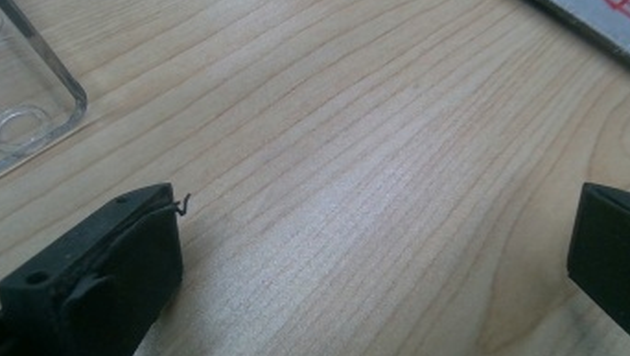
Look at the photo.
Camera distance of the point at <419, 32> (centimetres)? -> 13.6 cm.
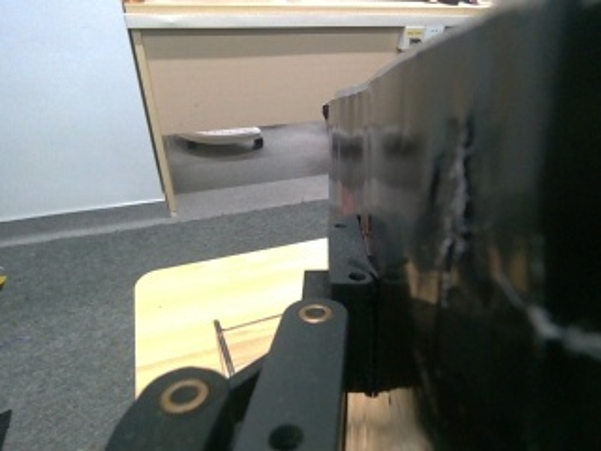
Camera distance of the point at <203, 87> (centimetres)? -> 143.1 cm.
